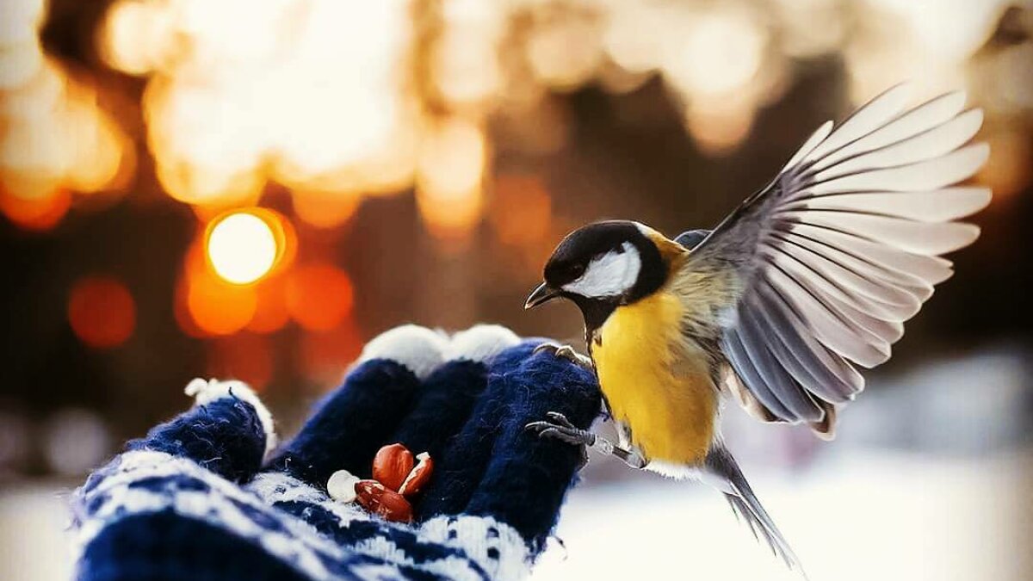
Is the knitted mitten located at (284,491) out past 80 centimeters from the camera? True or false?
False.
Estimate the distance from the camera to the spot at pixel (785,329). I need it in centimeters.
Approximately 30.4 centimeters.
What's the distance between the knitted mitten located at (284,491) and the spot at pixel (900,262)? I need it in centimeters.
Approximately 15.7 centimeters.
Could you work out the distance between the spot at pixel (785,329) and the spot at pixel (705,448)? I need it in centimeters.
Approximately 3.6 centimeters.
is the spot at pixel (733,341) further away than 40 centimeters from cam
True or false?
False.
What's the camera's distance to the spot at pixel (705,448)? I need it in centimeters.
Approximately 32.0 centimeters.
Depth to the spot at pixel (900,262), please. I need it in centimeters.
Approximately 29.4 centimeters.
